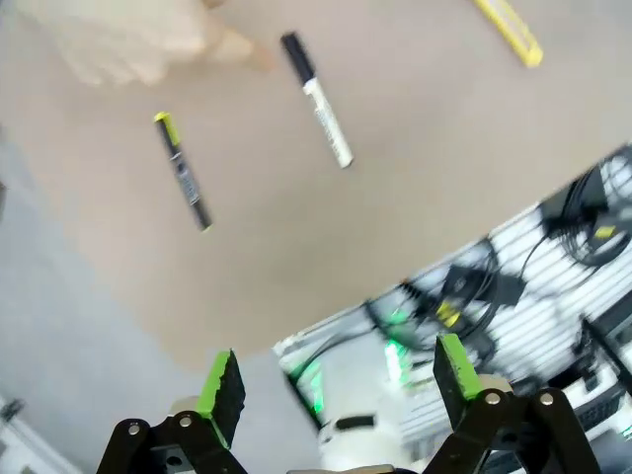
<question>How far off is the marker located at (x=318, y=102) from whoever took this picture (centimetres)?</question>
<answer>32</answer>
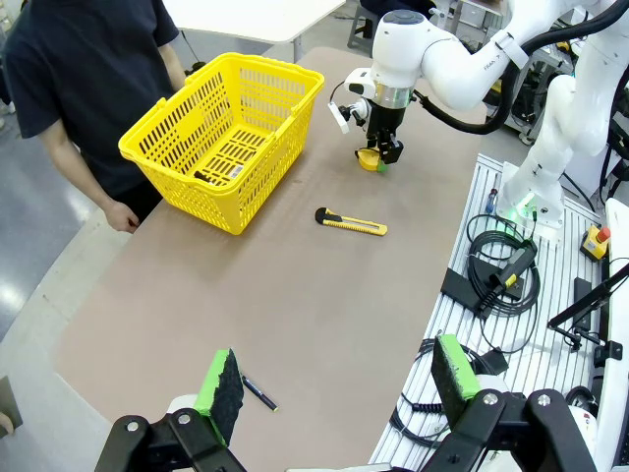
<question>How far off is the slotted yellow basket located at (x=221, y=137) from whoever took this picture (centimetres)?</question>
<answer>80</answer>
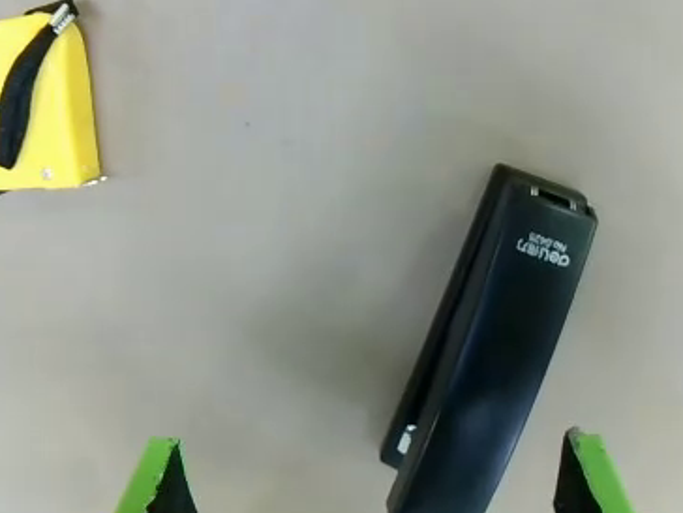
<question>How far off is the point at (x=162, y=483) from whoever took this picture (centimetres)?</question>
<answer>12</answer>
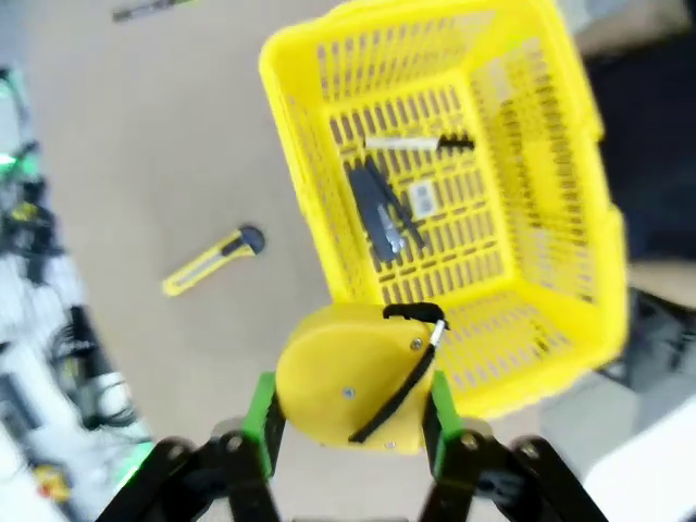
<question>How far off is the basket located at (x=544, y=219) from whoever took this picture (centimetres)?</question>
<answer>39</answer>
